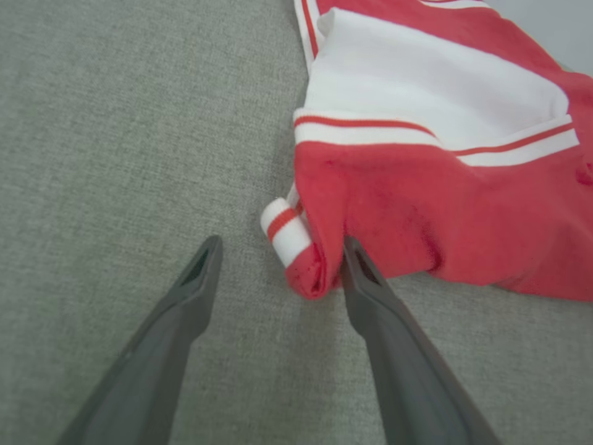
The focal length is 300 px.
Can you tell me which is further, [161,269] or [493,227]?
[493,227]

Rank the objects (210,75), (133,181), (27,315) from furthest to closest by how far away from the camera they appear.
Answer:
(210,75)
(133,181)
(27,315)

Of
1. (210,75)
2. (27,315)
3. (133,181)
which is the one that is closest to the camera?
(27,315)

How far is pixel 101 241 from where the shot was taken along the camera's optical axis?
8.7 cm

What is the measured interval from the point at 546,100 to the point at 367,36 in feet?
0.33

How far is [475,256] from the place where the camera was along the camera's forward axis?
0.12 m

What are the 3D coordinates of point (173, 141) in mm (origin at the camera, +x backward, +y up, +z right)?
(-104, 29, -44)

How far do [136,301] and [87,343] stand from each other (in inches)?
0.62

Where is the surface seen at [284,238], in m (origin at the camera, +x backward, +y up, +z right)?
(-0.093, -0.005, -0.004)

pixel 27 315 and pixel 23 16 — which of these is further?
pixel 23 16

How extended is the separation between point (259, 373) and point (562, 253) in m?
0.13

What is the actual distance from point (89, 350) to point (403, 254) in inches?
4.02

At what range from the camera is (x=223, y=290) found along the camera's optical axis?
3.70 inches

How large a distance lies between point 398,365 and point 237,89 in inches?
4.38

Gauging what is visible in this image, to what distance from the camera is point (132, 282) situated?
8.6 centimetres

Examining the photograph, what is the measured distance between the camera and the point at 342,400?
93 millimetres

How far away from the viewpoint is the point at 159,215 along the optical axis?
9.5cm

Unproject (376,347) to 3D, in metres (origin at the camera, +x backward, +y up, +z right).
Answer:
(-0.074, -0.030, 0.019)

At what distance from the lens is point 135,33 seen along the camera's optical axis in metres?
0.12

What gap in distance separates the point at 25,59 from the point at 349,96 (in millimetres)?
125

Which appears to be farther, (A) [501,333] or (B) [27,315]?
(A) [501,333]

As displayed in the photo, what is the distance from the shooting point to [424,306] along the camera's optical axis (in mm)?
114

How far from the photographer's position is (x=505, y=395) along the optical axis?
112 millimetres
